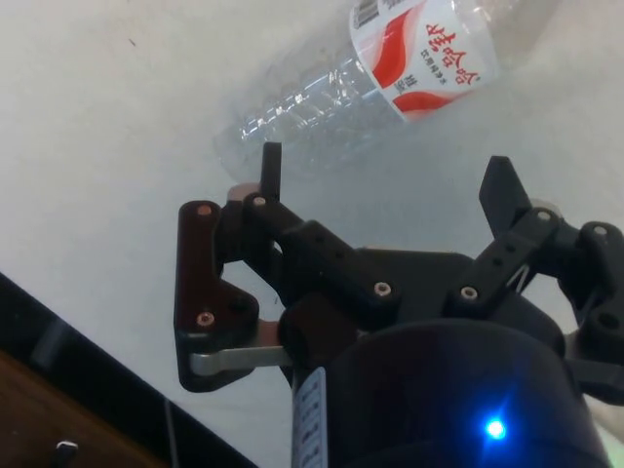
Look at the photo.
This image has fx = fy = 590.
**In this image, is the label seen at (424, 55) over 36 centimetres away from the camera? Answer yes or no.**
no

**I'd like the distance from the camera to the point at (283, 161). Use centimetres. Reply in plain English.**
The distance from the camera to the point at (283, 161) is 40.7 centimetres.

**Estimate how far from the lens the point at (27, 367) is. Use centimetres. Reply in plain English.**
In this image, the depth of the point at (27, 367) is roughly 75.4 centimetres.

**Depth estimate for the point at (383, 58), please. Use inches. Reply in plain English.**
The depth of the point at (383, 58) is 11.1 inches.

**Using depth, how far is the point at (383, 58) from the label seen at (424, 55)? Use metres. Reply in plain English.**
The estimated distance from the label seen at (424, 55) to the point at (383, 58) is 0.019 metres.

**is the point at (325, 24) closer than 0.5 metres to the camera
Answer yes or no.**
yes

